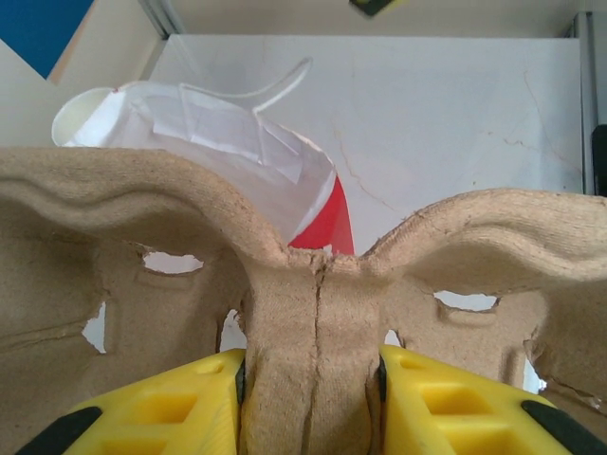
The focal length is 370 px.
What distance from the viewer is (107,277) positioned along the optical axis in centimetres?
11.0

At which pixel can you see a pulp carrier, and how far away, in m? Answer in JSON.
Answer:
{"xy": [313, 313], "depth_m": 0.074}

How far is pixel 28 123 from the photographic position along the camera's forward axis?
0.529m

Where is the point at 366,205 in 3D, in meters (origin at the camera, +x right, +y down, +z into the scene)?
(0.084, -0.029, 0.504)

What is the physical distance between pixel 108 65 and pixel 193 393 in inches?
28.77

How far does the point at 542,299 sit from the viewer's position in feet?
0.353

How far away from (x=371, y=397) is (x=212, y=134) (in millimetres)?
272

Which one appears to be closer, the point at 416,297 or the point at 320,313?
the point at 320,313

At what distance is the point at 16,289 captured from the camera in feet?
0.330

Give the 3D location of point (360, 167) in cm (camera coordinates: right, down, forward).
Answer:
(8.0, -8.5, 52.9)

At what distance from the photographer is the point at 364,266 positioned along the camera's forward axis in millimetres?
72

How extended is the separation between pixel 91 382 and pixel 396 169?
0.470m

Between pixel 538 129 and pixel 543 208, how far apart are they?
0.519 metres

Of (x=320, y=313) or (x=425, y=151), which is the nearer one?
(x=320, y=313)

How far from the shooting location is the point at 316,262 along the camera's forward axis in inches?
2.89

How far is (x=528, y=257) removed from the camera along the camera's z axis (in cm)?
7.8

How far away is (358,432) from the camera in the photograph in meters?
0.071

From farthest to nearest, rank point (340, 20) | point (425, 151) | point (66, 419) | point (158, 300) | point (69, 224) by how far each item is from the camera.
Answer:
1. point (340, 20)
2. point (425, 151)
3. point (158, 300)
4. point (69, 224)
5. point (66, 419)
